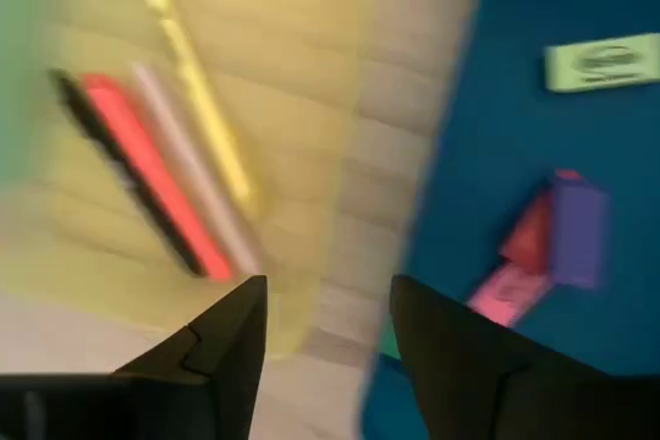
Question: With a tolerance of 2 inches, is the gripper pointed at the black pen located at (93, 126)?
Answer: no

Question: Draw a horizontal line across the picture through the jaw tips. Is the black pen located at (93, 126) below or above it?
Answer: above

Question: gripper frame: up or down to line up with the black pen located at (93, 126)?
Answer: up

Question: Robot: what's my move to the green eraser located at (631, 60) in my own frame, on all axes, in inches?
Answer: right 5.6 inches / up 2.4 inches / forward 3.9 inches

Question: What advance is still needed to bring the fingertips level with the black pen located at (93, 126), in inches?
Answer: 5.4 inches

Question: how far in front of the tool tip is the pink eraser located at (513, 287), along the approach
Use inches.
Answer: 3.0 inches

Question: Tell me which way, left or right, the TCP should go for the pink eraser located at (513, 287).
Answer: right

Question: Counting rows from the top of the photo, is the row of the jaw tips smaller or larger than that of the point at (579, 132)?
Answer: larger

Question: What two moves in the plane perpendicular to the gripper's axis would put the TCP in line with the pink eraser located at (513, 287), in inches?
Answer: right 3.7 inches / down 1.7 inches

